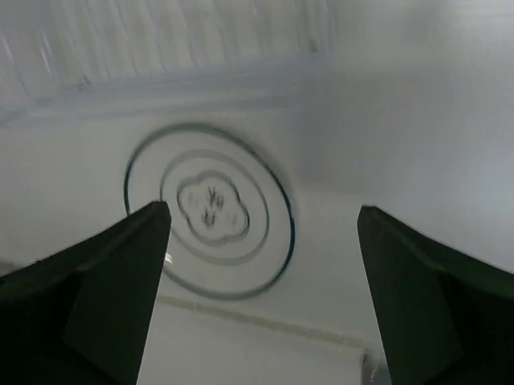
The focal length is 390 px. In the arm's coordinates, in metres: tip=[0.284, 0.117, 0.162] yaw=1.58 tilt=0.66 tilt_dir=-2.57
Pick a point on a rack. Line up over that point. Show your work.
Rack: pixel (92, 13)
Where the gripper would land: (352, 117)
Error right in the image ≈ -0.245 m
Error up in the image ≈ 0.083 m
Image right, in the arm's axes = (cos(yaw), sin(yaw)) = (cos(1.58), sin(1.58)) = (-0.009, 1.000)
Image up, in the arm's axes = (-sin(yaw), cos(yaw)) = (-1.000, -0.009)
Move = error right · image right + error up · image up = -0.245 · (-0.009, 1.000) + 0.083 · (-1.000, -0.009) = (-0.081, -0.246) m
Target = tip + move = (0.284, 0.117) + (-0.081, -0.246) = (0.203, -0.129) m
Distance to move = √((-0.081)² + (-0.246)²) = 0.259 m
Lined up before moving (within 0.02 m)? 0.259 ≥ 0.02, so no
